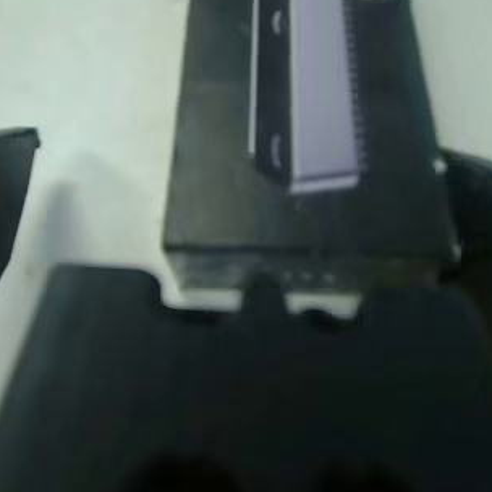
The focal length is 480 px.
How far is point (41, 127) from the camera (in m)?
0.127
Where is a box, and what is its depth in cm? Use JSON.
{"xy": [324, 220], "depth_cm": 8.6}
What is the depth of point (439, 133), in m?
0.122
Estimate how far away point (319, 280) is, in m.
0.088
